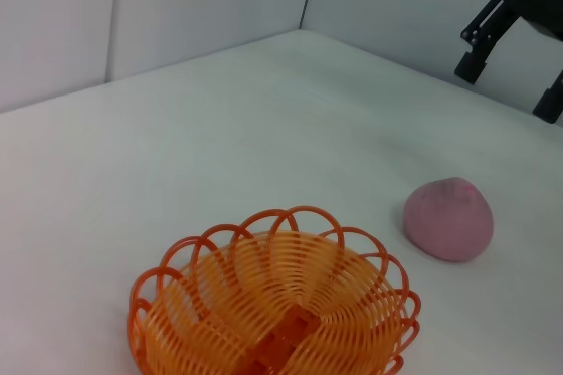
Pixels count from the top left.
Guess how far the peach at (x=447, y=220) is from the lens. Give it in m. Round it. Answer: 0.42m
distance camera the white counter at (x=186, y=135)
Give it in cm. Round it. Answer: 51cm
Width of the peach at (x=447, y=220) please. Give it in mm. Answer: 62mm
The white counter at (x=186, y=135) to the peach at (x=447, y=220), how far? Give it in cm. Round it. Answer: 22cm
